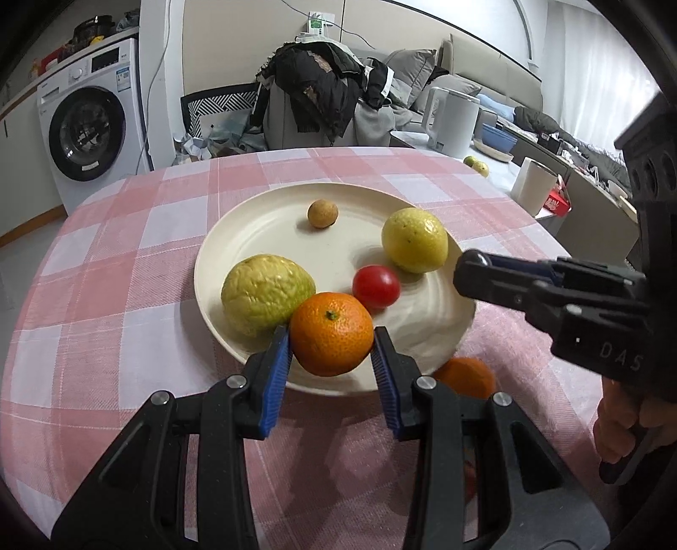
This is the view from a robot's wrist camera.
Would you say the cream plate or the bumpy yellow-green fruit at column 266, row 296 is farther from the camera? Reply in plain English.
The cream plate is deeper.
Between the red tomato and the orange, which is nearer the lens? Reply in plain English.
That would be the orange.
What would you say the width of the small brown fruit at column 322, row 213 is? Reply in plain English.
It's about 0.025m across.
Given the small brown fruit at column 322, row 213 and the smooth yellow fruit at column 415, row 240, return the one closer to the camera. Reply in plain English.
the smooth yellow fruit
